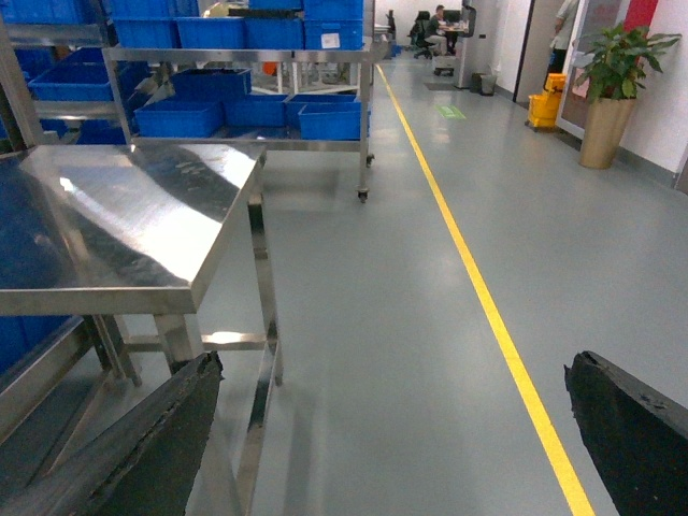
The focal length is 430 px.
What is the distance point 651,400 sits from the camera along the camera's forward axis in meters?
0.084

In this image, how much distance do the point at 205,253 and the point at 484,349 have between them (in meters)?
1.259

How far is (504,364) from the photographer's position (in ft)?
4.965

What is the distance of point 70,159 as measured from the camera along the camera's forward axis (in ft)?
3.041

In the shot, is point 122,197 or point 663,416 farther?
point 122,197

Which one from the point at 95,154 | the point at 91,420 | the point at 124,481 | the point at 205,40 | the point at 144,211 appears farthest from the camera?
the point at 205,40

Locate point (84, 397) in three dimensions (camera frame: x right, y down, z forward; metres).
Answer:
(-0.845, 0.411, 1.356)

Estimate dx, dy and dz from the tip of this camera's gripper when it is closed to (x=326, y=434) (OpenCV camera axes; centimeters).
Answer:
(-8.5, 46.9, 116.3)

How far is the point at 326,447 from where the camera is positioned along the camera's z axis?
4.015 feet

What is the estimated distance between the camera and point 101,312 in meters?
0.509

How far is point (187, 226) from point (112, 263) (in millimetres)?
128

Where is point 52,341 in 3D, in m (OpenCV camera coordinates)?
(-0.832, 0.206, 1.192)

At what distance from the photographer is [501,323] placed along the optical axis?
1710 mm

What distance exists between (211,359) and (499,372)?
152.3 centimetres

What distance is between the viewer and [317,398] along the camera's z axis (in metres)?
1.385

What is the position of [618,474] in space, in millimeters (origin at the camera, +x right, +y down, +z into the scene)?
(52, 41, 84)

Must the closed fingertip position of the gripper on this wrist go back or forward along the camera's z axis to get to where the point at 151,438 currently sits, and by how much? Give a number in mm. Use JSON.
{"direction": "back", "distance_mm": 30}

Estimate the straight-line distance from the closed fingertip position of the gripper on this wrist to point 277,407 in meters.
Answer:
1.342

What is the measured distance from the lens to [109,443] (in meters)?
0.069

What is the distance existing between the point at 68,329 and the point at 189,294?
98.4 cm

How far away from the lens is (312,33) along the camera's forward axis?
244.7 cm

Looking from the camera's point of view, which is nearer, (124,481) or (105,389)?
(124,481)

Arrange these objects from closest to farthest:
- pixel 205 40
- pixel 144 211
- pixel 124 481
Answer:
pixel 124 481 < pixel 144 211 < pixel 205 40

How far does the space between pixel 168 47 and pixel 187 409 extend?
280.1 centimetres

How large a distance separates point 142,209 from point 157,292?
0.877 ft

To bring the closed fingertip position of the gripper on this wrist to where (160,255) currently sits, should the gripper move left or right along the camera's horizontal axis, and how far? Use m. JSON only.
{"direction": "left", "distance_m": 0.261}
